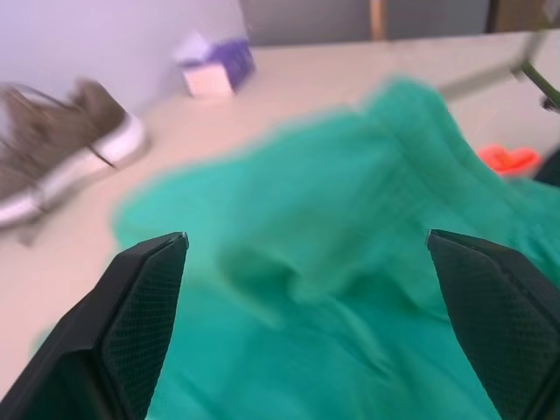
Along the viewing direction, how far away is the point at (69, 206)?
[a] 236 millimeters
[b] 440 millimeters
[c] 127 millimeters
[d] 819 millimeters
[b]
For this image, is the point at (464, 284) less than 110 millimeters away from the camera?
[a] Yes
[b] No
[a]
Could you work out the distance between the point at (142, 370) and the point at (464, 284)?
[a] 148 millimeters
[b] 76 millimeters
[b]
